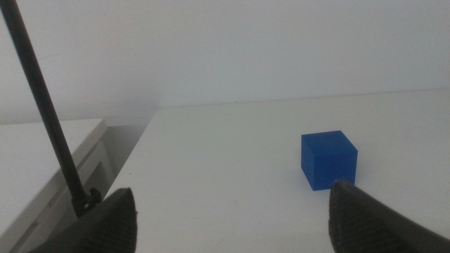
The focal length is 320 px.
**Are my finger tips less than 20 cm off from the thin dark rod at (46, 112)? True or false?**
false

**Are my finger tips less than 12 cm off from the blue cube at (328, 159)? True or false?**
false

